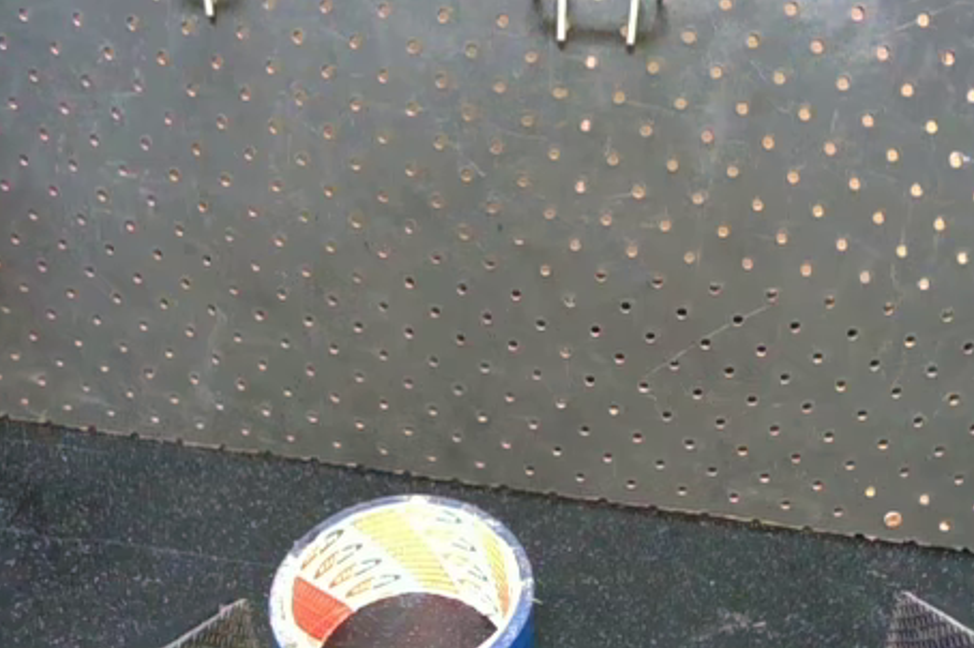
Suppose a toy car drives from the pegboard seen at column 799, row 267 straight to the photo's right side. Does it have to cross the middle of the photo? Format: JSON Answer: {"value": "no"}
In the camera's view, which direction should the gripper travel to reach the tape roll, right or left? Format: JSON Answer: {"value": "left"}
